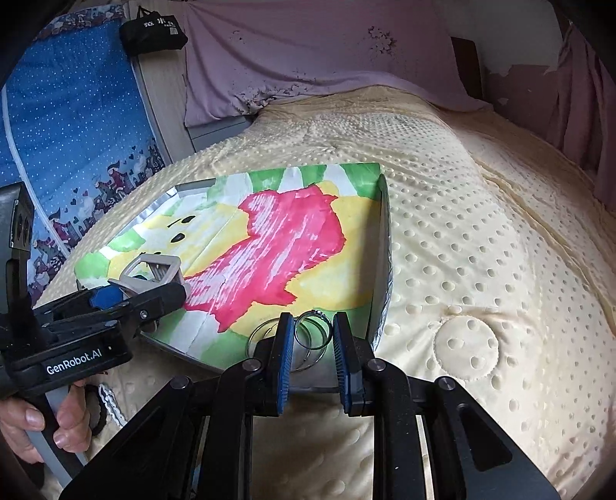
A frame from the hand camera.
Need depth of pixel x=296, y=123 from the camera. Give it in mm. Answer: 711mm
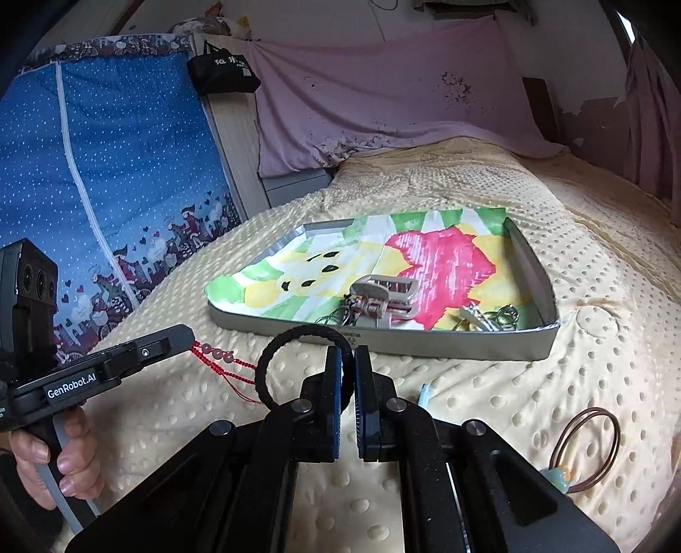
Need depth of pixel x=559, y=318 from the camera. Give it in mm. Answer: 135mm
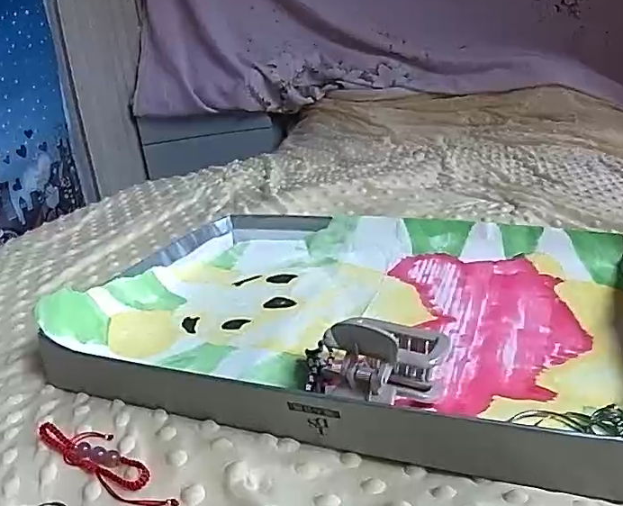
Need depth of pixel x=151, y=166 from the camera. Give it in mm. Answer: 1597mm
